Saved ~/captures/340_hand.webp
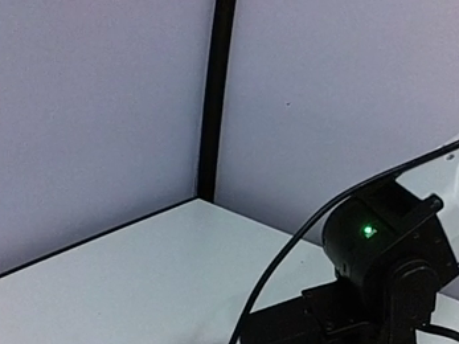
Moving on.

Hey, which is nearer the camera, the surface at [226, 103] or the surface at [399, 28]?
the surface at [399, 28]
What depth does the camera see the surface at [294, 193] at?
0.879 m
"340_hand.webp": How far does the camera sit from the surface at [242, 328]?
0.284 m
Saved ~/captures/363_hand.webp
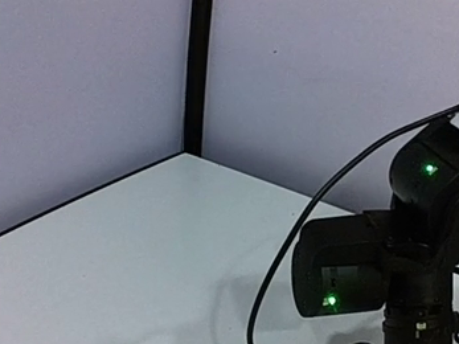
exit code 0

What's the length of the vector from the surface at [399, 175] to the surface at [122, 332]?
0.338 m
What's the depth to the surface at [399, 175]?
0.303 m
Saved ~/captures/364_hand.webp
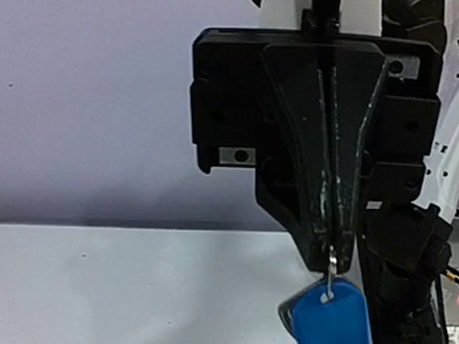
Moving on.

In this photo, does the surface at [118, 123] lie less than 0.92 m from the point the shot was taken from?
yes
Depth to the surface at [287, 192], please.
0.165 m
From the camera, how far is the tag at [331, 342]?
0.113 m
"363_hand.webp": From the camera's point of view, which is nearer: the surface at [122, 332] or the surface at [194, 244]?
the surface at [122, 332]
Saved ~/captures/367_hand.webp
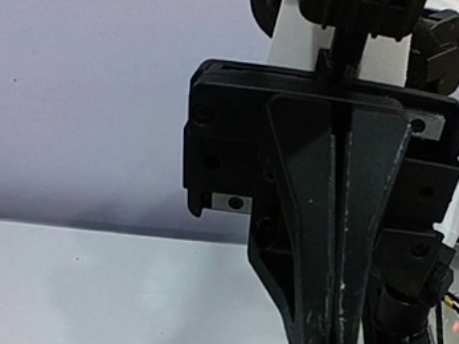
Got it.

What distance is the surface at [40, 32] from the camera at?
0.627 m
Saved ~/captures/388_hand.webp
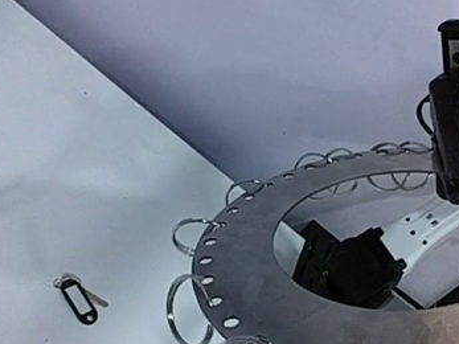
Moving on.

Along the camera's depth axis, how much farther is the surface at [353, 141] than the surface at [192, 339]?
0.227 m
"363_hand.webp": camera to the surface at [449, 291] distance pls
0.303 m
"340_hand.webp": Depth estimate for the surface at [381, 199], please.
0.275 m
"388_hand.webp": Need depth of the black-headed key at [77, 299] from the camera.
0.406 m
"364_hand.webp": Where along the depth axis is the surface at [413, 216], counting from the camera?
0.431 m
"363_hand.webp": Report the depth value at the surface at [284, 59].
0.799 m
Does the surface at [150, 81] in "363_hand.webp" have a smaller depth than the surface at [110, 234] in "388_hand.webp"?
no
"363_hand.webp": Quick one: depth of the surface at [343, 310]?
0.300 m
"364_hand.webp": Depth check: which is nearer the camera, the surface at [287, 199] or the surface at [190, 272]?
the surface at [287, 199]
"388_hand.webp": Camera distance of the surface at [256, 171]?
0.754 m
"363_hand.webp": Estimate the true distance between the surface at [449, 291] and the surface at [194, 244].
0.396 m
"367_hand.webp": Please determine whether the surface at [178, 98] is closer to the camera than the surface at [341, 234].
no
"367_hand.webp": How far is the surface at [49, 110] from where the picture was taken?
0.682 m
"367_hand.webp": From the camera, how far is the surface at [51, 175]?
0.735 m
